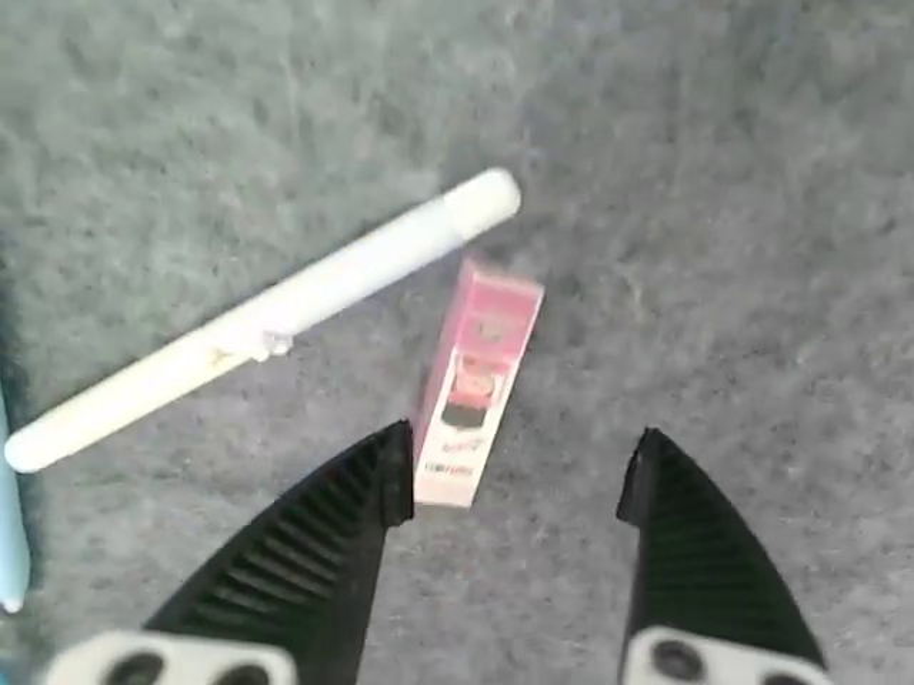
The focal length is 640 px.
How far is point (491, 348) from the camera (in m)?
0.149
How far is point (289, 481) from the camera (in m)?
0.173
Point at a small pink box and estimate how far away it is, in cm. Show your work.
Position in the image: (490, 320)
Edges: (429, 375), (507, 400)
Size in pixels = sqrt((507 - 429)^2 + (400 - 375)^2) = 82 px
True size: about 2.0 cm
Depth = focal length * true size / size in pixels = 640 * 2.0 / 82 = 15.6 cm
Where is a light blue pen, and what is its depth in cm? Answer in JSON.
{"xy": [14, 545], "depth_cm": 17.3}
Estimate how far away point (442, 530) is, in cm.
17.8
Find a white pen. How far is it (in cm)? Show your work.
Position in the image: (259, 328)
Edges: (13, 467), (516, 187)
Size in pixels = sqrt((516 - 13)^2 + (467 - 187)^2) = 576 px
True size: about 14.2 cm
Depth = focal length * true size / size in pixels = 640 * 14.2 / 576 = 15.8 cm
